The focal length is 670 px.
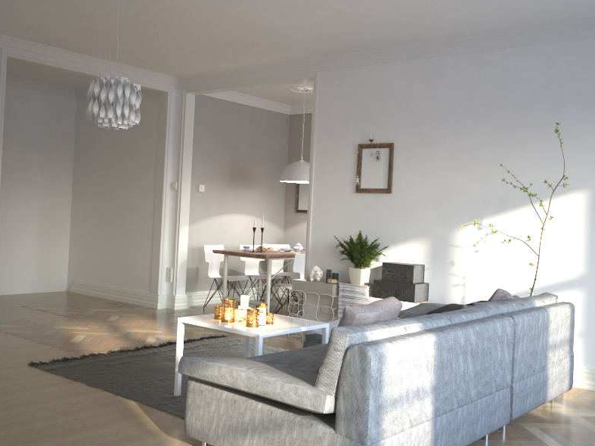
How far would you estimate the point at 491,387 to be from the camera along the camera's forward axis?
140 inches

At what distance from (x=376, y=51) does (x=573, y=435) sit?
12.4ft

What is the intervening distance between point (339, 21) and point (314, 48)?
2.99ft

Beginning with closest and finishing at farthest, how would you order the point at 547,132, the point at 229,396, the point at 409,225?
the point at 229,396 < the point at 547,132 < the point at 409,225

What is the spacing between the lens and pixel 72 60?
22.9 feet

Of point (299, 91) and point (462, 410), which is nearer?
point (462, 410)

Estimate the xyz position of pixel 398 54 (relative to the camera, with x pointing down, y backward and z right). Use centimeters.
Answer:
(-155, -613, 93)

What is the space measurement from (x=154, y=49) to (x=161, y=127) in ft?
5.14

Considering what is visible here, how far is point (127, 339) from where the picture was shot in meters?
6.12

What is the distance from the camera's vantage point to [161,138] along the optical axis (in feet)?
26.6

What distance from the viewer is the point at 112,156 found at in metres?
8.75

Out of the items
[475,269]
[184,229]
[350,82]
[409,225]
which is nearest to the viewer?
[475,269]

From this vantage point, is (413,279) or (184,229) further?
(184,229)

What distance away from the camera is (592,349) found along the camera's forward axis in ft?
16.6

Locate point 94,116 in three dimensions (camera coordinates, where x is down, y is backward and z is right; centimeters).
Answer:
(-71, -443, -134)

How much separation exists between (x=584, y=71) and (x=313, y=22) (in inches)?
84.8

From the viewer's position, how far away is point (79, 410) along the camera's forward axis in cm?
394

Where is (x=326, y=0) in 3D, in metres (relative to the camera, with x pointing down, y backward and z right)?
(-1.63, -4.89, 0.22)

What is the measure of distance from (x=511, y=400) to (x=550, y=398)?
2.00 feet

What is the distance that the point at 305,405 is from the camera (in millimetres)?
2771

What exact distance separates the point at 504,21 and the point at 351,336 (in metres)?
3.48

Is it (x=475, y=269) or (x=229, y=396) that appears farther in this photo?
(x=475, y=269)

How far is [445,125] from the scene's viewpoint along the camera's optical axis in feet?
19.2
